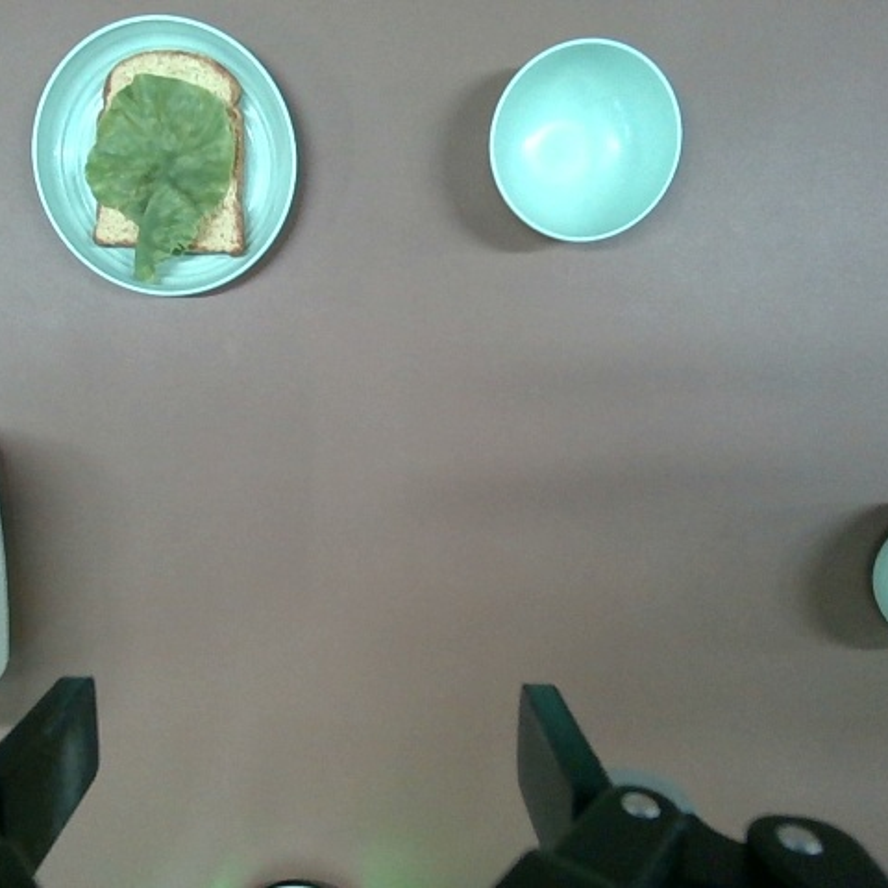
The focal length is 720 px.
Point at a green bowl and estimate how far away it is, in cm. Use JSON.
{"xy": [583, 148], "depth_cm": 54.5}
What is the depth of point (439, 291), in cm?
57.8
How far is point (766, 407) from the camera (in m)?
0.595
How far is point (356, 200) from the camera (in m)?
0.565
